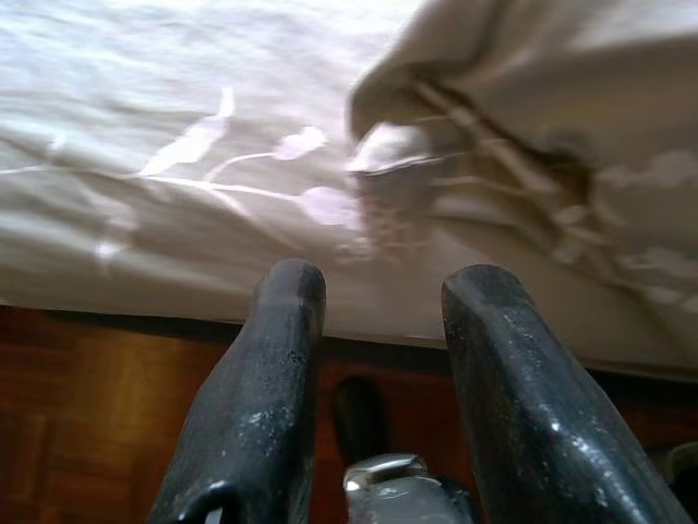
Which of the two, pixel 55,98 or pixel 310,306, is further from the camera?
A: pixel 310,306 B: pixel 55,98
B

Estimate how far pixel 380,155 lies from pixel 310,306 in the physical scene.
A: 17.9 cm B: 8.9 cm
A

Estimate how far from the lens pixel 16,192 is.
A: 9.5 cm B: 25.5 cm C: 41.8 cm D: 15.6 cm
B

Please give distance of pixel 302,156 from pixel 509,143.
A: 11.3 cm B: 6.0 cm
A

How far back from the lens is pixel 10,164?
A: 14.1 cm B: 82.4 cm C: 25.4 cm D: 45.7 cm
C

